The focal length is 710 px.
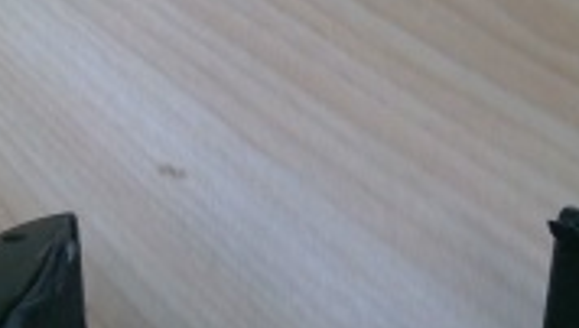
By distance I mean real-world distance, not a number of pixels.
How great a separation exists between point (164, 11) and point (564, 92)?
0.087m

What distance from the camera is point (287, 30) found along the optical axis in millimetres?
150

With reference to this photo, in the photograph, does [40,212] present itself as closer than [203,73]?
Yes

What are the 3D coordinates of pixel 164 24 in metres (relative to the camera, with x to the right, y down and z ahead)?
(-0.026, -0.029, 0.146)

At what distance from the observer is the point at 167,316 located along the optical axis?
0.378ft

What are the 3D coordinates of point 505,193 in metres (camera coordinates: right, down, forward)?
(0.042, 0.006, 0.139)

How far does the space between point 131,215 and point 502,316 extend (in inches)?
2.67

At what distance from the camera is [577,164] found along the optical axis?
0.477 feet

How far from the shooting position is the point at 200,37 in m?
0.146

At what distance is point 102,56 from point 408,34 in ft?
0.213

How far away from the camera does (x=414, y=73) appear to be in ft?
0.493

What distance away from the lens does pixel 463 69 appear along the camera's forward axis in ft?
0.503

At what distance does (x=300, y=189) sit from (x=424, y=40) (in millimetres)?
48

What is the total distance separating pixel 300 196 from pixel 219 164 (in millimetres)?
16

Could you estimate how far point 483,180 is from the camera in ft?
0.458

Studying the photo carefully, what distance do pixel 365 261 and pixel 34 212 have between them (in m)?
0.059

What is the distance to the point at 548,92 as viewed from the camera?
0.505ft

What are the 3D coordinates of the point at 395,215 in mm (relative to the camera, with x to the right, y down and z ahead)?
(19, 10, 132)

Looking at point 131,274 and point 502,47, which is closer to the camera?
point 131,274

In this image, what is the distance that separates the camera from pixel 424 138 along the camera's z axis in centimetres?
14.2
